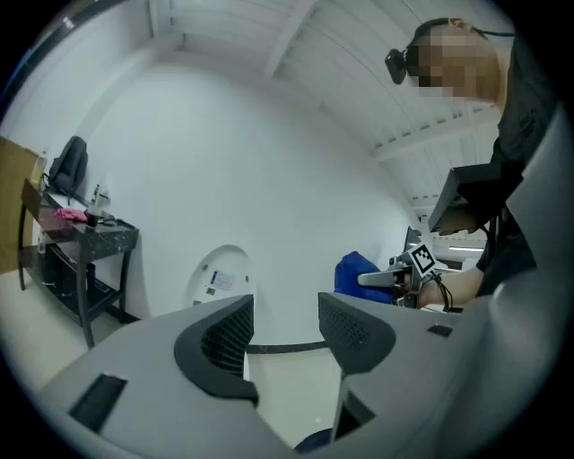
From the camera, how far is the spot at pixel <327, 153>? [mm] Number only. 1379
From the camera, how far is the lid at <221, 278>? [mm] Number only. 730
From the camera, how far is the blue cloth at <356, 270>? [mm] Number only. 261
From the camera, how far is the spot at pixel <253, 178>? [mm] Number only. 994
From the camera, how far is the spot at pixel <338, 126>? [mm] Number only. 1523
